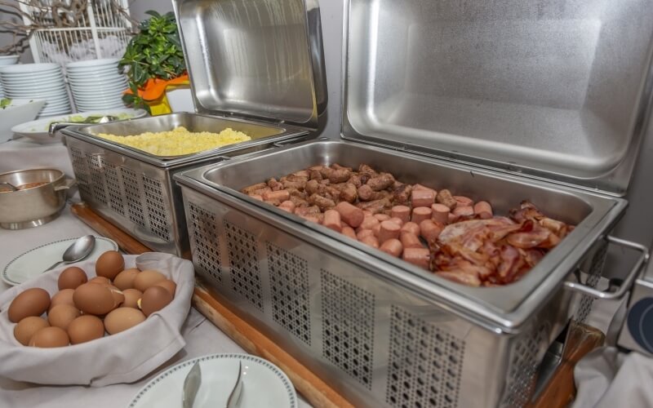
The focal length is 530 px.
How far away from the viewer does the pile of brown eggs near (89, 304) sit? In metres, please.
0.650 m
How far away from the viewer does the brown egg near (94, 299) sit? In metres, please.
0.650 m
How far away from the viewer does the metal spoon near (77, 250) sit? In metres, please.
0.848 m
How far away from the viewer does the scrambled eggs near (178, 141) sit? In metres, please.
1.026 m
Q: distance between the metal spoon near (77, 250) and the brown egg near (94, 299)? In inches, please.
9.2 in
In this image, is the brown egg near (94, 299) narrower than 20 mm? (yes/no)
no
